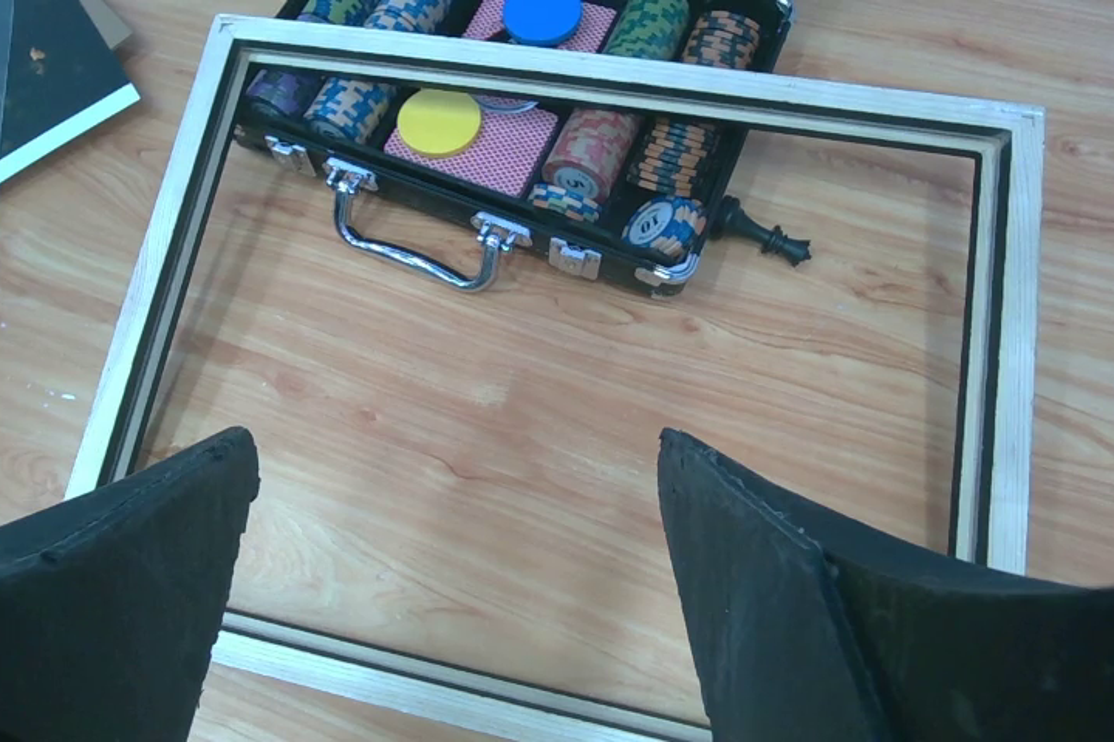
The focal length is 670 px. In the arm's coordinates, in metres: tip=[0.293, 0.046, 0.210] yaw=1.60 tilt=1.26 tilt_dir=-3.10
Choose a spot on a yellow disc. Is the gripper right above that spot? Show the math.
Yellow disc: pixel (441, 112)
Going straight down, the gripper lands at: (487, 550)
Offset right in the image ~ -0.023 m
Offset up in the image ~ 0.248 m
Image right, in the arm's axes = (cos(yaw), sin(yaw)) = (cos(1.60), sin(1.60)) = (-0.029, 1.000)
Image up, in the arm's axes = (-sin(yaw), cos(yaw)) = (-1.000, -0.029)
Move = offset right * image right + offset up * image up = -0.023 * (-0.029, 1.000) + 0.248 * (-1.000, -0.029) = (-0.247, -0.030) m
Target = tip + move = (0.293, 0.046) + (-0.247, -0.030) = (0.046, 0.016) m
Length of the move = sqrt((-0.247)**2 + (-0.030)**2) = 0.249 m
Lined up (within 0.02 m)? 0.249 >= 0.02, so no
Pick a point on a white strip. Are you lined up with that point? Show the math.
White strip: pixel (268, 657)
Going straight down, the gripper lands at: (487, 550)
Offset right in the image ~ -0.100 m
Offset up in the image ~ -0.049 m
Image right, in the arm's axes = (cos(yaw), sin(yaw)) = (cos(1.60), sin(1.60)) = (-0.029, 1.000)
Image up, in the arm's axes = (-sin(yaw), cos(yaw)) = (-1.000, -0.029)
Move = offset right * image right + offset up * image up = -0.100 * (-0.029, 1.000) + (-0.049) * (-1.000, -0.029) = (0.052, -0.099) m
Target = tip + move = (0.293, 0.046) + (0.052, -0.099) = (0.345, -0.053) m
Length of the move = sqrt(0.052**2 + (-0.099)**2) = 0.112 m
Lined up (within 0.02 m)? 0.112 >= 0.02, so no
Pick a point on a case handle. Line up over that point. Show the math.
Case handle: pixel (350, 178)
Going straight down, the gripper lands at: (487, 550)
Offset right in the image ~ -0.073 m
Offset up in the image ~ 0.200 m
Image right, in the arm's axes = (cos(yaw), sin(yaw)) = (cos(1.60), sin(1.60)) = (-0.029, 1.000)
Image up, in the arm's axes = (-sin(yaw), cos(yaw)) = (-1.000, -0.029)
Move = offset right * image right + offset up * image up = -0.073 * (-0.029, 1.000) + 0.200 * (-1.000, -0.029) = (-0.198, -0.079) m
Target = tip + move = (0.293, 0.046) + (-0.198, -0.079) = (0.095, -0.033) m
Length of the move = sqrt((-0.198)**2 + (-0.079)**2) = 0.213 m
Lined up before the move (within 0.02 m)? 0.213 >= 0.02, so no
